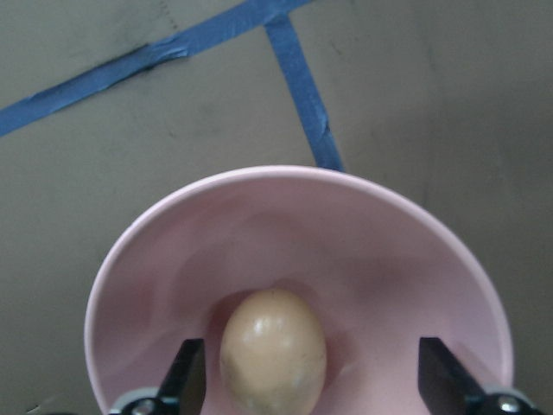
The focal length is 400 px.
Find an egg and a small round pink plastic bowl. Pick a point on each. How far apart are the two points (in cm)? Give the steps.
Egg: pixel (273, 347), depth ≈ 14.9 cm
Small round pink plastic bowl: pixel (386, 278), depth ≈ 16.0 cm
Difference across the image ≈ 5.1 cm
Depth difference = 16.0 - 14.9 = 1.1 cm
Total distance = sqrt(difference across the image^2 + depth difference^2) = sqrt(5.1^2 + 1.1^2) = 5.2 cm
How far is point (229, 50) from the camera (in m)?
0.158
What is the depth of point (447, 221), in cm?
16.4
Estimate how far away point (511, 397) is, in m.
0.104
